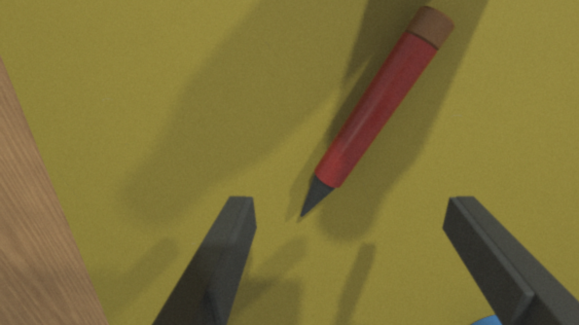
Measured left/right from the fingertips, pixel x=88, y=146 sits 13.1cm to the left.
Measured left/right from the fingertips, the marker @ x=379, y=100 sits 1.5cm to the right.
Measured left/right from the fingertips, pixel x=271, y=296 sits 4.1cm to the left.
